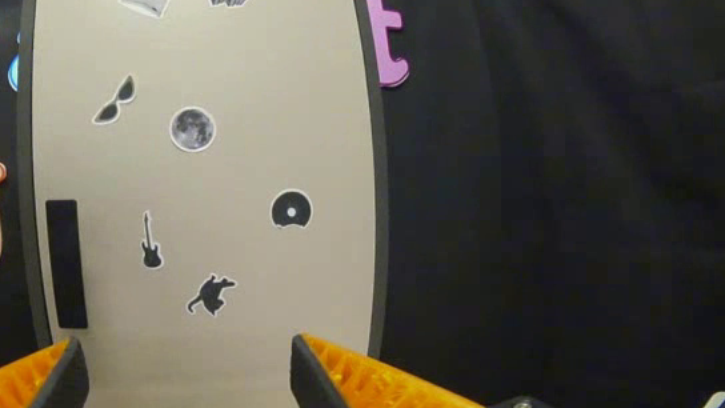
**Question:** For this image, determine the depth of the shoe cabinet near x=201, y=198. (Unit: centimeters)
**Answer:** It's 42.2 cm away.

**Question:** how far away is the dark vertical handle near x=65, y=264 from the shoe cabinet near x=201, y=198
(Unit: centimeters)
**Answer:** Best guess: 16.4 cm.

**Question:** What's the camera-distance offset of the spot at x=523, y=63 beyond the dark vertical handle near x=65, y=264? (Unit: centimeters)
**Answer:** Around 92.0 cm deeper.

**Question:** The spot at x=235, y=212 or the spot at x=488, y=288, farther from camera?
**Answer:** That would be the spot at x=488, y=288.

**Question:** What's the depth to the spot at x=319, y=4? (Unit: centimeters)
**Answer:** 46.3 cm from the camera.

